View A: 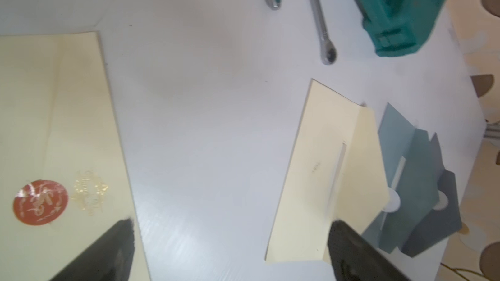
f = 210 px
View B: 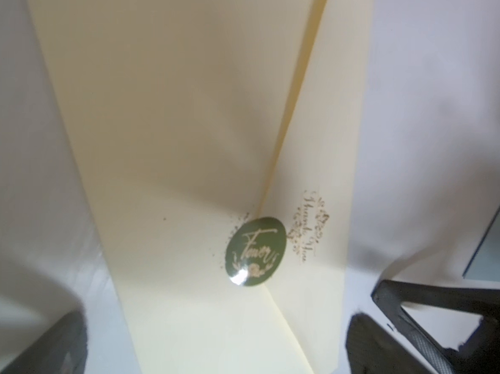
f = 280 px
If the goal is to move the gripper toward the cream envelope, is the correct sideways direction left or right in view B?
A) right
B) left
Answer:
B
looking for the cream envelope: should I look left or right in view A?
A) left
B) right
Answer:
B
